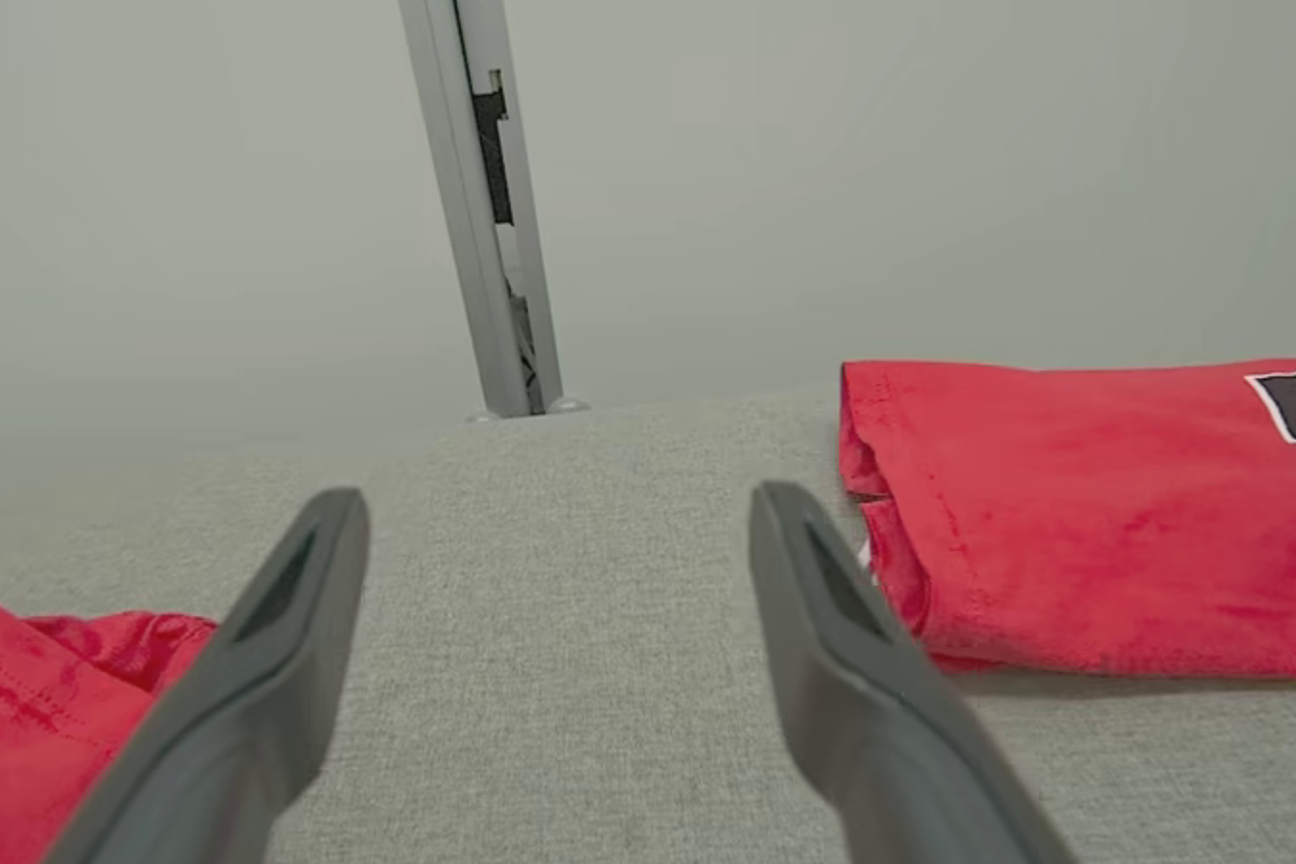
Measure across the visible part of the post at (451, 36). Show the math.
Physical size ≈ 7.0 cm
Edge pixels: (408, 45), (506, 27)
Size in pixels = sqrt((506 - 408)^2 + (45 - 27)^2) = 100 px
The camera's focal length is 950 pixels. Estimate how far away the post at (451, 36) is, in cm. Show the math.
Distance = focal length * physical size / size in pixels = 950 * 7.0 / 100 = 66.5 cm
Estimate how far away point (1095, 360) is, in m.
0.740
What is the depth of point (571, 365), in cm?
77.4
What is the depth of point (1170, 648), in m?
0.247
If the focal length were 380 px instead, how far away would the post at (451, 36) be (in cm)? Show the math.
Distance = focal length * physical size / size in pixels = 380 * 7.0 / 100 = 26.6 cm
